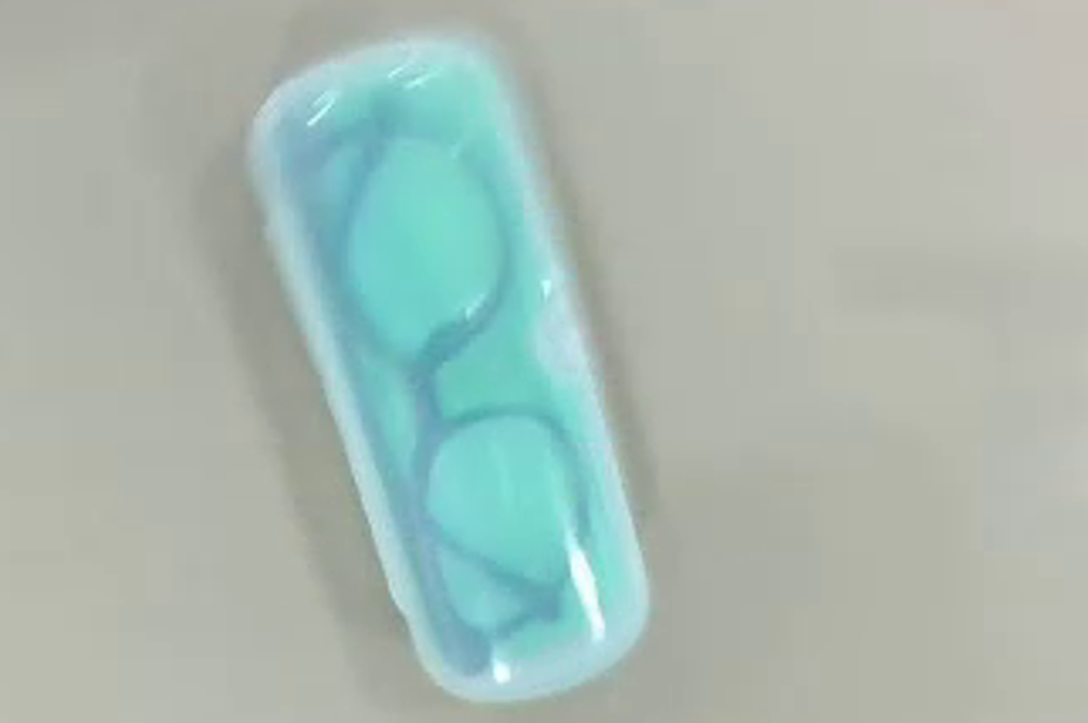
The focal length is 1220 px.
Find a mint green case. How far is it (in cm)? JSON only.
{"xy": [424, 265], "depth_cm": 27.8}
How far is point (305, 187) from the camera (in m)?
0.271
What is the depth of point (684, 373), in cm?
31.3
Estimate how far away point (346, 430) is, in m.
0.296
